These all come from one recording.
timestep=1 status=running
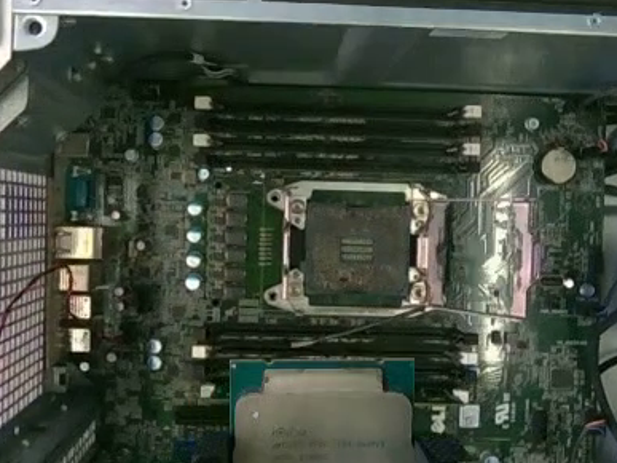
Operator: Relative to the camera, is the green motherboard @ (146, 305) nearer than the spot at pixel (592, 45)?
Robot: no
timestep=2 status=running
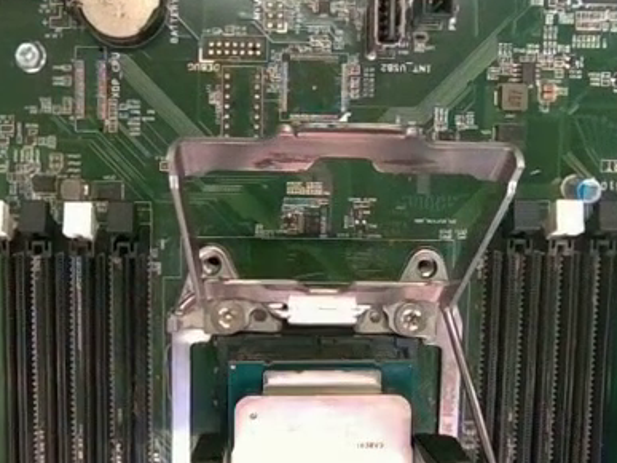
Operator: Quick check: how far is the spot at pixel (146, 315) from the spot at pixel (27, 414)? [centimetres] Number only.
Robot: 4
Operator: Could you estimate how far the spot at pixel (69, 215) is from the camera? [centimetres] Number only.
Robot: 14
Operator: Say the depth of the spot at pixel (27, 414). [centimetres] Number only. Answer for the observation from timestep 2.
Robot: 16
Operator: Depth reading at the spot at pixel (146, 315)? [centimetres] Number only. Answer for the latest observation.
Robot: 16
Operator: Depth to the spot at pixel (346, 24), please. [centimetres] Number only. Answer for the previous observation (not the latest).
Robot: 21
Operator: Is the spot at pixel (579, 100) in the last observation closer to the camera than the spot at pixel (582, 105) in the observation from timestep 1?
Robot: yes
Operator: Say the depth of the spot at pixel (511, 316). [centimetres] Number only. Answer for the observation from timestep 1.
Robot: 37
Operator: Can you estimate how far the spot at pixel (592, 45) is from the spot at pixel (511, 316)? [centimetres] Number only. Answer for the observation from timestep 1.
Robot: 18
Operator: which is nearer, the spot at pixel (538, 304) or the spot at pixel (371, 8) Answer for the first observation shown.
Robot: spot at pixel (371, 8)
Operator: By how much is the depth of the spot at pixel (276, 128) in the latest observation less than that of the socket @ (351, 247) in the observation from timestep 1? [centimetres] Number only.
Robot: 20
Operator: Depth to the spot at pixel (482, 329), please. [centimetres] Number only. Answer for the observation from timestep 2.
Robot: 17
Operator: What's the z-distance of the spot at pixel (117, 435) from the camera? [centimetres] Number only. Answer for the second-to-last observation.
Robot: 36
